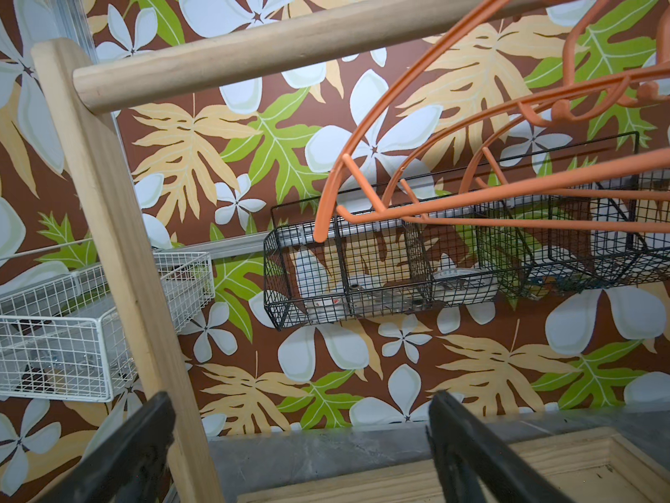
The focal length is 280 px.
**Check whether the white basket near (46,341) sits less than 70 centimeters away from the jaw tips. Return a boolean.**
True

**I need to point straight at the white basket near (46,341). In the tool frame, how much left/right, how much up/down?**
Left: 26.9 centimeters, down: 12.9 centimeters

